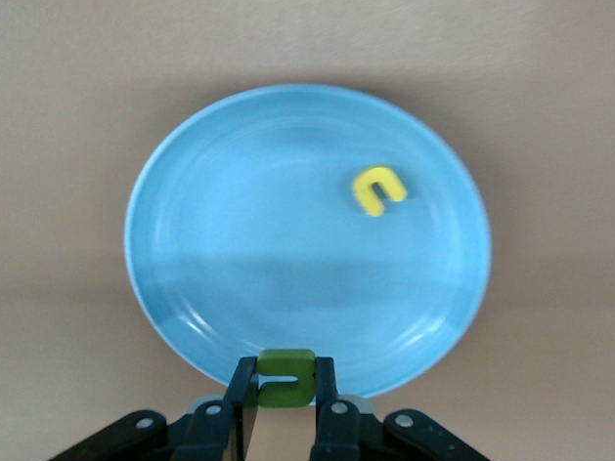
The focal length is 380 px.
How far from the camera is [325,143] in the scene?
0.198m

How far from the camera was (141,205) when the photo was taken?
0.198 meters

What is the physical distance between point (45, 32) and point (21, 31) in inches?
0.47

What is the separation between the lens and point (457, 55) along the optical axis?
0.183 metres

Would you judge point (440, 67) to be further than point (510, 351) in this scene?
No

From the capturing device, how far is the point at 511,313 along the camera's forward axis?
0.784ft

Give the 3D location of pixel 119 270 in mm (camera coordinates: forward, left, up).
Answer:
(240, 119, -25)

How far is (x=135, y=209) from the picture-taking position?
0.643ft

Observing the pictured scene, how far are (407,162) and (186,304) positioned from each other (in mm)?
155

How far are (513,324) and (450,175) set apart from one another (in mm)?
121

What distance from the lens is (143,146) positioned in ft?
0.683

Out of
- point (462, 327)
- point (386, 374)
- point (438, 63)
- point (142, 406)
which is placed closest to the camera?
point (438, 63)

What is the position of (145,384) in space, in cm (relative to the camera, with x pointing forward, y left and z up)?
(27.7, 12.0, -11.4)

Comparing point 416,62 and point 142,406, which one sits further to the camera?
point 142,406

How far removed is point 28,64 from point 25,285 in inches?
5.48

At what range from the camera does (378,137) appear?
0.633ft

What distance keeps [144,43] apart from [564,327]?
297 millimetres

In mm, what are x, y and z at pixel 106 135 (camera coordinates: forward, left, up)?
(206, 110, 52)

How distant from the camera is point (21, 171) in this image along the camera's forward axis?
0.216m

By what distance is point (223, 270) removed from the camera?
0.757 ft

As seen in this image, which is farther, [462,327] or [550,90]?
[462,327]

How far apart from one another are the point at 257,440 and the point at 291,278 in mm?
150

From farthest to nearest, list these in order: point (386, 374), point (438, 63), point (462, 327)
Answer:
point (386, 374)
point (462, 327)
point (438, 63)
